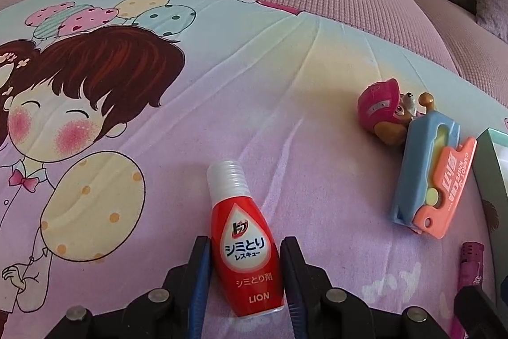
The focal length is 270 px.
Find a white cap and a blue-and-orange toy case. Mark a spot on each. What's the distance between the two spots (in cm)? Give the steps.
White cap: at (226, 176), depth ≈ 13.1 cm
Blue-and-orange toy case: at (436, 167), depth ≈ 12.7 cm
Offset across the image ≈ 11.7 cm
Depth offset = 13.1 - 12.7 = 0.4 cm
Distance = √(offset across the image² + depth offset²) = √(11.7² + 0.4²) = 11.7 cm
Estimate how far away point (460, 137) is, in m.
0.18
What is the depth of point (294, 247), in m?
0.11
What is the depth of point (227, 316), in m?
0.11
